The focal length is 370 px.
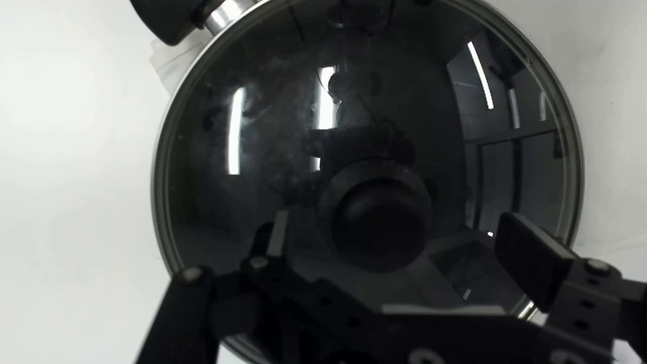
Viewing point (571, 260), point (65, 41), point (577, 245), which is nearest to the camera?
point (571, 260)

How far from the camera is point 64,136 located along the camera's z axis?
0.310 meters

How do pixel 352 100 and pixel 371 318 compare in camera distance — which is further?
pixel 352 100

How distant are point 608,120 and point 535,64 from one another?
0.168 meters

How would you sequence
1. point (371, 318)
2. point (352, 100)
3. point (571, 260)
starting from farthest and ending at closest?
point (352, 100) > point (571, 260) > point (371, 318)

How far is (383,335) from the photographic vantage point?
80mm

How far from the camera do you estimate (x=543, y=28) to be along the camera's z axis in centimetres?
29.8

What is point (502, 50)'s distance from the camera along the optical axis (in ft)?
0.665

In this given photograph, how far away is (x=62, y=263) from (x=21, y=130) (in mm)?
119

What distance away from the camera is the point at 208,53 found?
201 millimetres

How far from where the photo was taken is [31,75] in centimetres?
30.0

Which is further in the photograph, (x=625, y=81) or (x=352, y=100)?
(x=625, y=81)

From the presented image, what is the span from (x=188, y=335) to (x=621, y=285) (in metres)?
0.125

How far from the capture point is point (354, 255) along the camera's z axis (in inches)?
6.50

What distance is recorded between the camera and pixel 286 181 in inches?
8.04

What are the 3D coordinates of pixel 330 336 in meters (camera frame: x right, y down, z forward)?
(0.001, 0.034, 0.082)

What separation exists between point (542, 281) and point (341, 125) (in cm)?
11.7

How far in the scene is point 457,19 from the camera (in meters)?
0.201

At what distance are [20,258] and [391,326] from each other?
1.234 feet

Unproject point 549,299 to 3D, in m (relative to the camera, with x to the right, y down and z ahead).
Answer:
(0.077, 0.040, 0.127)

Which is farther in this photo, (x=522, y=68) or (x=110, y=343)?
(x=110, y=343)

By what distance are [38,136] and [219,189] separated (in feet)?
0.679

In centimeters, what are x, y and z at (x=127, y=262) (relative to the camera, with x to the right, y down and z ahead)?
(-17.6, 7.1, 33.1)
